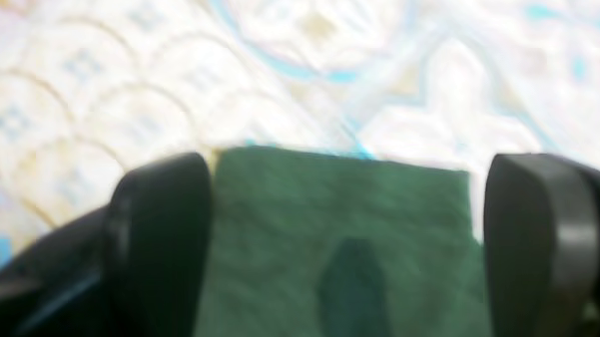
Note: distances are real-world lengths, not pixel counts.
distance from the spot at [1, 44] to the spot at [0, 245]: 6.6 cm.
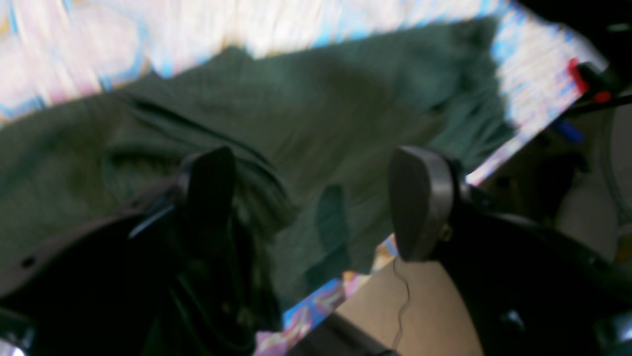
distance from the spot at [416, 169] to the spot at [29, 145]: 17.8 cm.
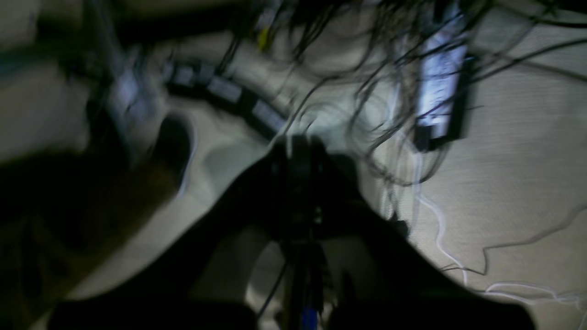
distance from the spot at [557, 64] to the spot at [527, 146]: 10.0 cm.
